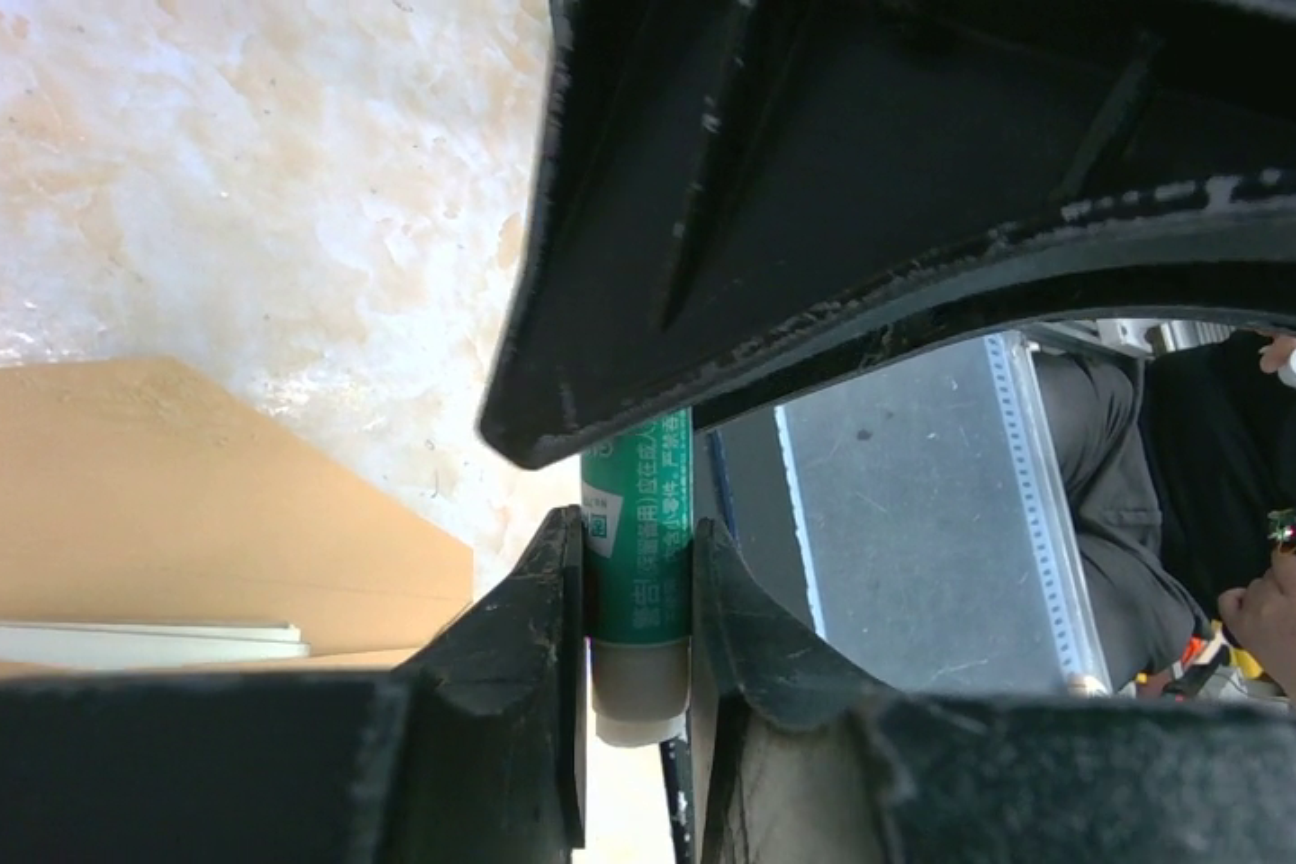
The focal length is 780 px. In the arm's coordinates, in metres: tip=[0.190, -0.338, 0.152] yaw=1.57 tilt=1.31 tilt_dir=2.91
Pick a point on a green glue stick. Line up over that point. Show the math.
Green glue stick: pixel (641, 513)
Where the gripper would land: (348, 607)
Gap right in the picture ≈ -0.015 m (as if seen from straight overhead; perspective puts the point's pixel right of the landing spot)
Gap up in the picture ≈ -0.003 m
Picture right, in the arm's axes = (cos(yaw), sin(yaw)) = (cos(1.57), sin(1.57)) = (0.001, 1.000)
Picture up, in the arm's axes = (-sin(yaw), cos(yaw)) = (-1.000, 0.001)
Move = gap right * picture right + gap up * picture up = -0.015 * (0.001, 1.000) + (-0.003) * (-1.000, 0.001) = (0.003, -0.015) m
Goal = tip + move = (0.190, -0.338) + (0.003, -0.015) = (0.193, -0.353) m
Distance to move = sqrt(0.003^2 + (-0.015)^2) = 0.015 m
Lined up before the move (within 0.02 m)? 0.015 < 0.02, so yes
